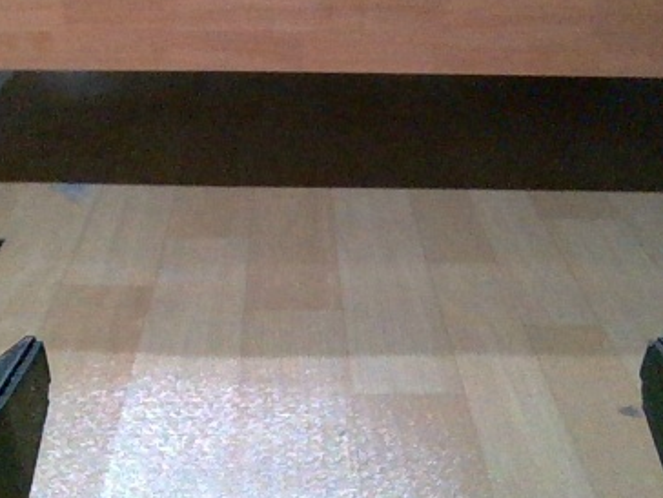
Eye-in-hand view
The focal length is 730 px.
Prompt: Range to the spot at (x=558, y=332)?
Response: ~97.7 centimeters

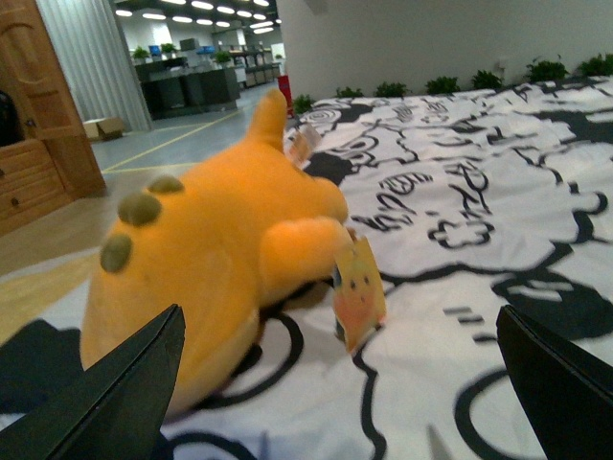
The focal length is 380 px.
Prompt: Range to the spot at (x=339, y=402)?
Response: ~21.0 centimeters

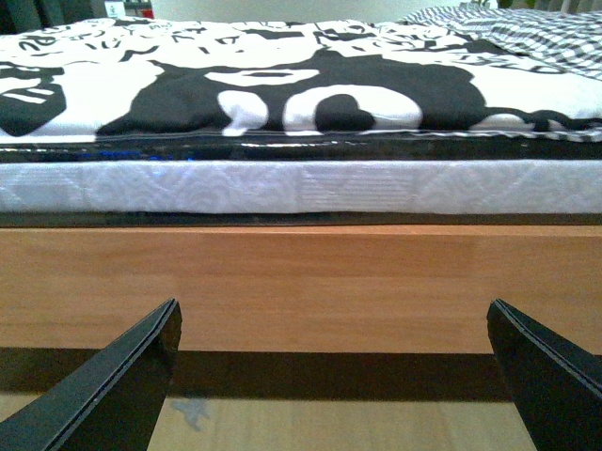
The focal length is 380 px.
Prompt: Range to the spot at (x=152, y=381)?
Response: ~8.2 centimeters

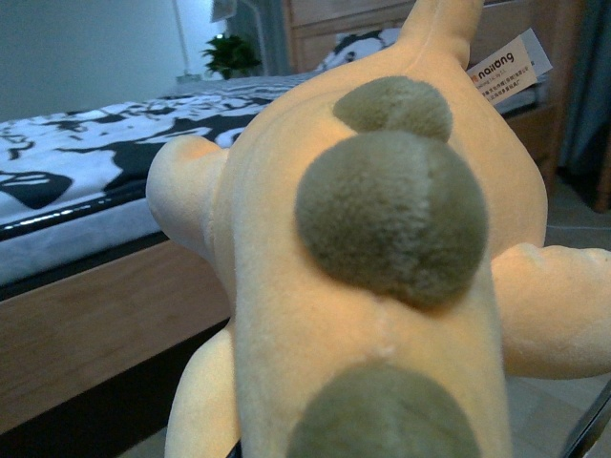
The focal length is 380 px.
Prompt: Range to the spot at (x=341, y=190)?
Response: ~6.5 centimeters

